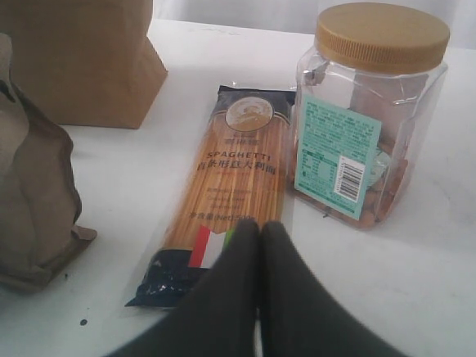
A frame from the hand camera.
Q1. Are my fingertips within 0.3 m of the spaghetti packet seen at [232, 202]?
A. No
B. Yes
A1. B. Yes

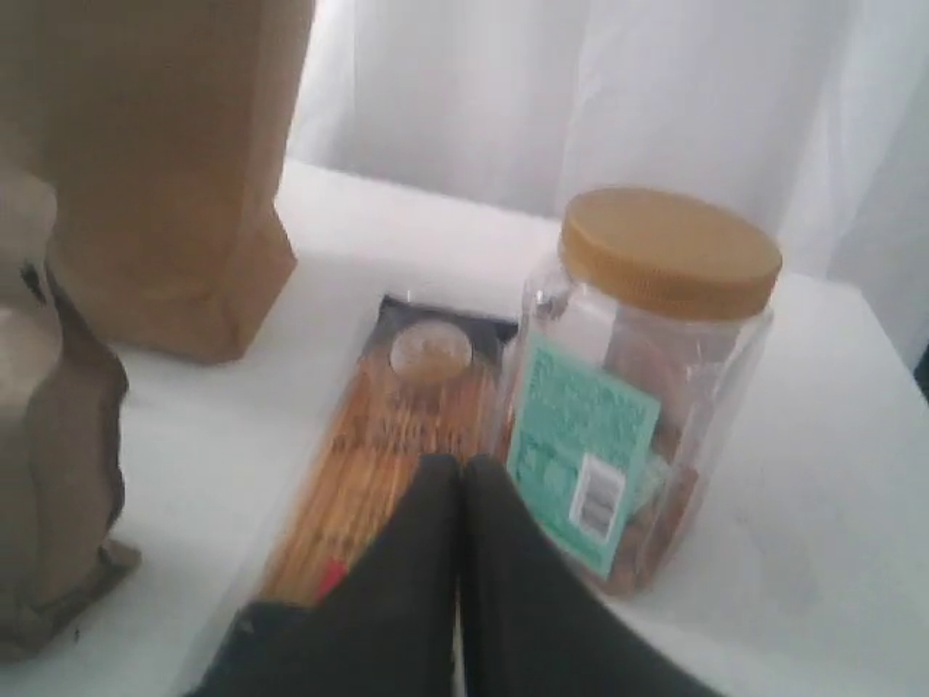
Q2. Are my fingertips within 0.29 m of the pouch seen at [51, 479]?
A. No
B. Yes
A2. B. Yes

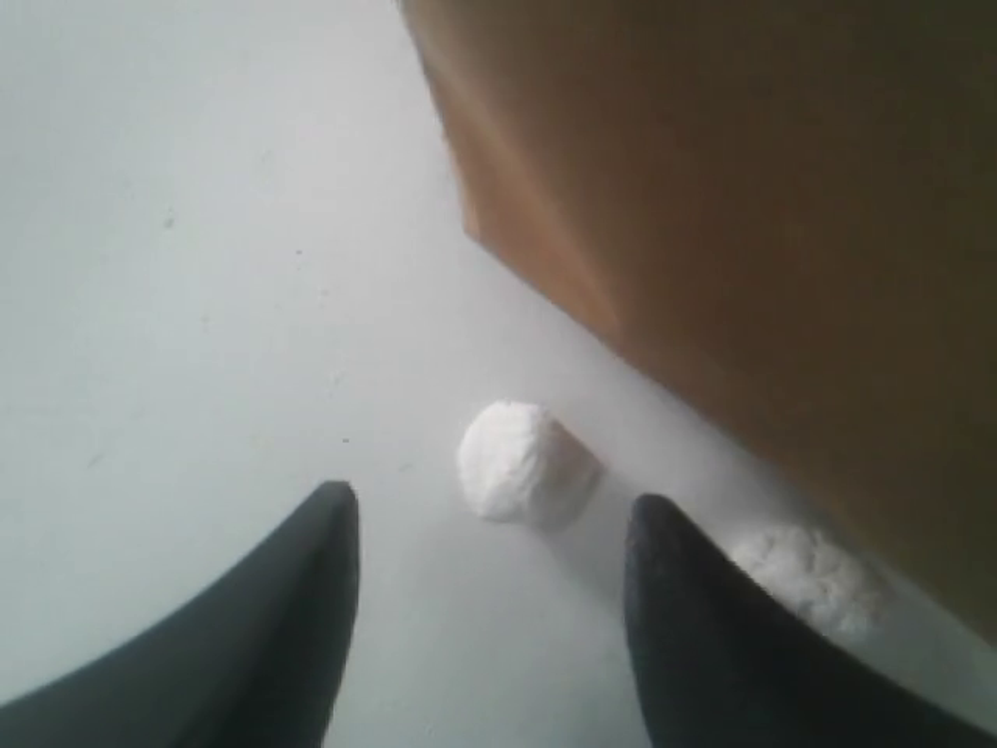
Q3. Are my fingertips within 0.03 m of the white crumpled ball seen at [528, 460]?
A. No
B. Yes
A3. B. Yes

